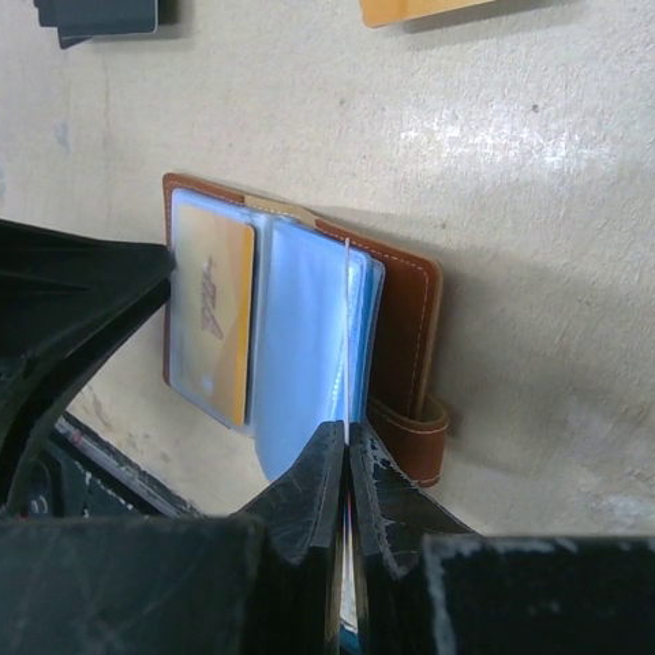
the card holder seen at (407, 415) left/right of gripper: Right.
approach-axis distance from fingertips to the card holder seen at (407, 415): 2.7 cm.
